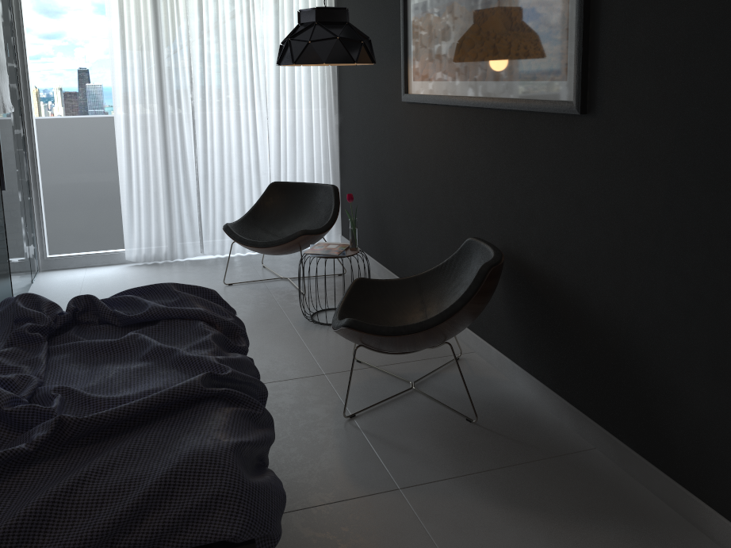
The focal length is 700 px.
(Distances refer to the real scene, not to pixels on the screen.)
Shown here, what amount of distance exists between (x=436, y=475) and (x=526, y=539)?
46cm

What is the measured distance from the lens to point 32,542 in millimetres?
1743

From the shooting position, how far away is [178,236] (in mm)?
5865

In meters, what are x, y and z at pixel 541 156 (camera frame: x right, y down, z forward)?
(0.78, -0.52, 3.04)

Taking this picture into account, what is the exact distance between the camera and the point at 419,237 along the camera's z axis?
4.52 metres

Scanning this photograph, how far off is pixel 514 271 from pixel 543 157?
2.02ft

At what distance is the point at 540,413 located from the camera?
3205 mm

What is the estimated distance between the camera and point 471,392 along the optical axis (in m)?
3.42

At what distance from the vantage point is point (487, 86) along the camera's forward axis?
3.42 metres

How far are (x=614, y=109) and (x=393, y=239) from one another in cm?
258

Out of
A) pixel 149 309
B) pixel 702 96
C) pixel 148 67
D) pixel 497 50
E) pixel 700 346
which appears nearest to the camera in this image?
pixel 702 96

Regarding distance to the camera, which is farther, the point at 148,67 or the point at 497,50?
the point at 148,67

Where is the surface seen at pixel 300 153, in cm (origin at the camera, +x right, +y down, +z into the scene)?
(-56, -104, 599)

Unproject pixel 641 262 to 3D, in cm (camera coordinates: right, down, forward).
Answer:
(99, -4, 252)

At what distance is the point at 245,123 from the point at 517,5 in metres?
3.21

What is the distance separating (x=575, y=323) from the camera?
9.69ft

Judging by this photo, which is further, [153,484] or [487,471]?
[487,471]

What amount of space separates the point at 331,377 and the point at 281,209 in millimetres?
2200

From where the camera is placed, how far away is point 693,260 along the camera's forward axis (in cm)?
227

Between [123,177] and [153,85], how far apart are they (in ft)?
2.56

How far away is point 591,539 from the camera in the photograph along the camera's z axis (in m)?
2.37

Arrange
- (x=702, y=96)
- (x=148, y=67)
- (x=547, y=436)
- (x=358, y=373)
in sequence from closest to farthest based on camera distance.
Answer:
(x=702, y=96)
(x=547, y=436)
(x=358, y=373)
(x=148, y=67)

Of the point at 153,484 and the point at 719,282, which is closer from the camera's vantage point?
the point at 153,484
